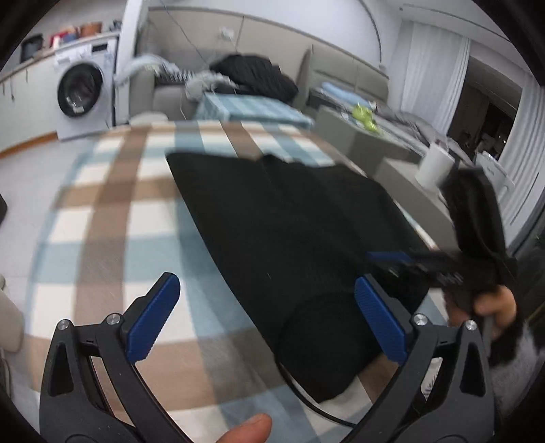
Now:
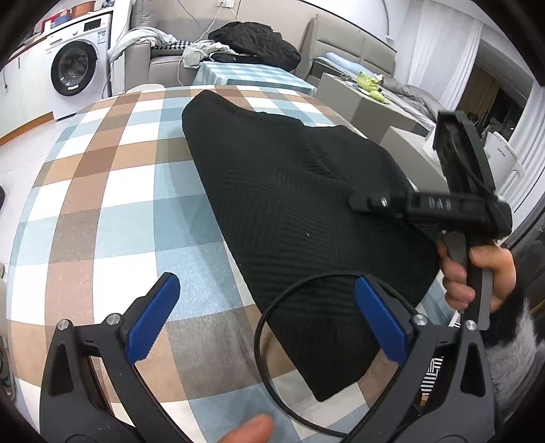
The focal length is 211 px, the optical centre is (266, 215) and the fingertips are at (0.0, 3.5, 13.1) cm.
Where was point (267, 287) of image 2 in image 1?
[264, 308]
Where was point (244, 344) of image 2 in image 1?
[245, 360]
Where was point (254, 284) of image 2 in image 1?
[251, 308]
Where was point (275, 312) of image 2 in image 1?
[273, 328]
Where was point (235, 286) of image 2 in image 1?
[234, 312]
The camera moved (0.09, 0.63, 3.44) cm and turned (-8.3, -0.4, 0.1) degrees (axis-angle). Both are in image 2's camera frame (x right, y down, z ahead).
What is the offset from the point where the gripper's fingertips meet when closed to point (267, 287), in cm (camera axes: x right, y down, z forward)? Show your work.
Same point in image 1: (264, 308)
Lens distortion: too large to triangulate
Estimated depth: about 16.5 cm
Right of the camera: about 0.1 cm
Down from the camera: about 5.8 cm
Offset = (right, down, depth) - fingertips = (0.1, 5.8, 16.5) - (0.0, 3.5, 13.1) = (0.1, 2.3, 3.4) cm
Is that point where the fingertips would close? no
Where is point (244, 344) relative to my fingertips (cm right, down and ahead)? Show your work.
Same point in image 1: (245, 360)
Lens distortion: too large to triangulate
Estimated depth: about 15.0 cm
Right of the camera: about -1.9 cm
Down from the camera: about 10.7 cm
Offset = (right, down, depth) - fingertips = (-1.9, 10.7, 15.0) - (0.0, 3.5, 13.1) = (-1.9, 7.2, 1.9) cm
Is that point where the fingertips would close? no
